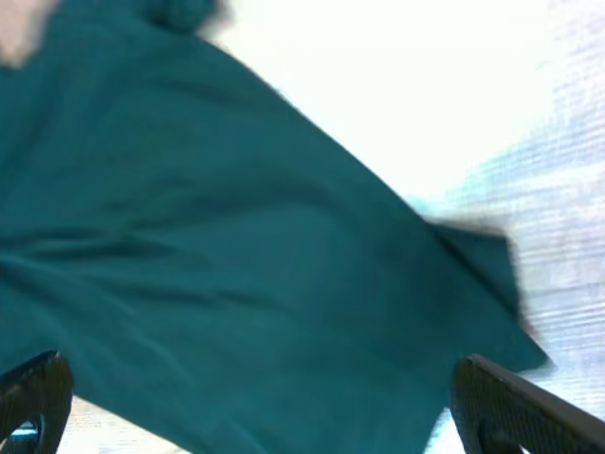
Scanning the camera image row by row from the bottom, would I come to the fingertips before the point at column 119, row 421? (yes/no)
no
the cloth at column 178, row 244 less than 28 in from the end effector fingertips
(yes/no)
yes
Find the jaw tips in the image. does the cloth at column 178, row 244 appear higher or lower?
higher
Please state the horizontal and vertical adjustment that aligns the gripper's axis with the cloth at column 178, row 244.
left: 2.9 in / down: 3.8 in
